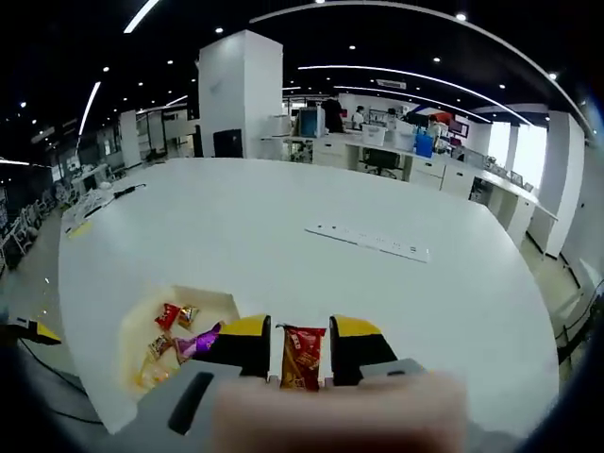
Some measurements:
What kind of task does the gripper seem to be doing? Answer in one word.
Grasping
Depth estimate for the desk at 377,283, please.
About 0.321 m from the camera.
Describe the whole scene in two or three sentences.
A gripper with black and yellow fingers is at a large white table, with a small red wrapped item between its fingers. To the left is a pale container with several shiny wrapped items in it, and a flat white strip lies further back on the table. Behind the table is a large office-like room with white pillars, desks and a dark ceiling with bright lights.
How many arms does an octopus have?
Eight arms
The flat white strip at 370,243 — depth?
That's 0.425 m.
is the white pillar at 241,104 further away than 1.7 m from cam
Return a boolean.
True
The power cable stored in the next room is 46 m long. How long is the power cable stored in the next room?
46 m
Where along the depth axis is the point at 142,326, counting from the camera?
0.206 m, roughly.
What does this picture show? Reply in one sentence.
It shows a wide-angle view of a gripper handling a small wrapped item over a white table in a large, open office-like room.
